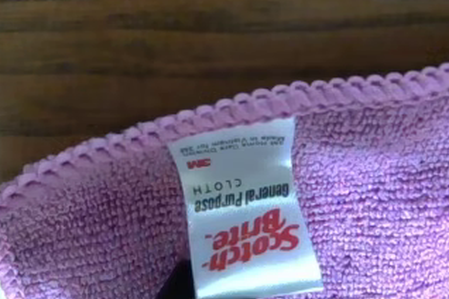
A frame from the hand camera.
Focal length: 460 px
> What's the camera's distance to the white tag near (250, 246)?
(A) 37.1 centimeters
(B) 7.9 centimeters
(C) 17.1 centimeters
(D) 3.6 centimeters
(B) 7.9 centimeters
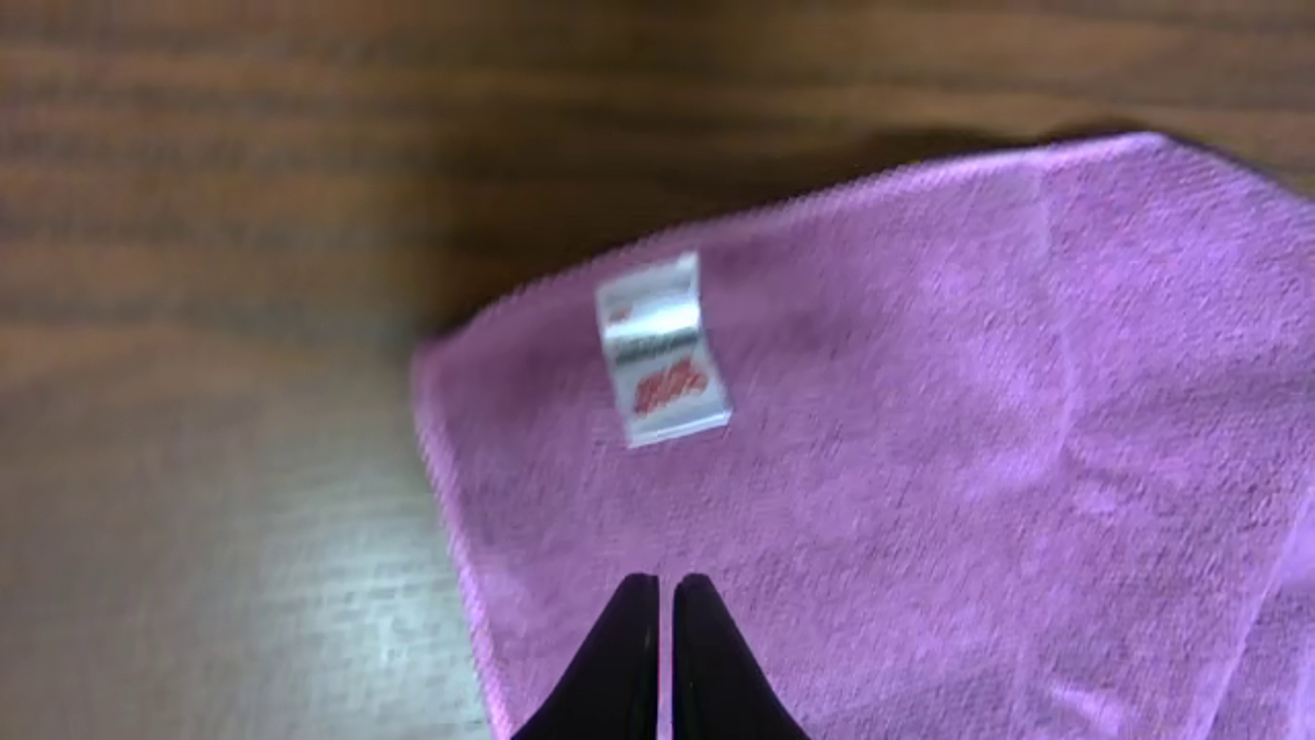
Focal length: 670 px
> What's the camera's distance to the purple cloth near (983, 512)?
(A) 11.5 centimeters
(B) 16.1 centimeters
(B) 16.1 centimeters
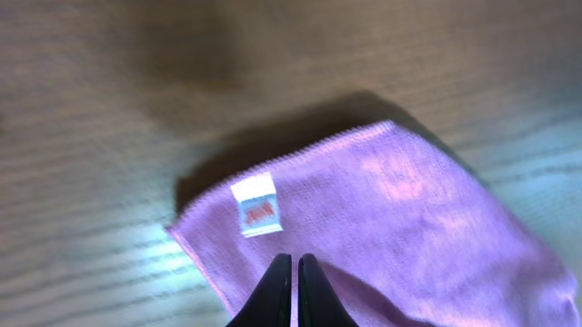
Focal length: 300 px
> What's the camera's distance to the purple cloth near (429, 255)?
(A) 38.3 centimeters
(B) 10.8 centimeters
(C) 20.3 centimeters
(C) 20.3 centimeters
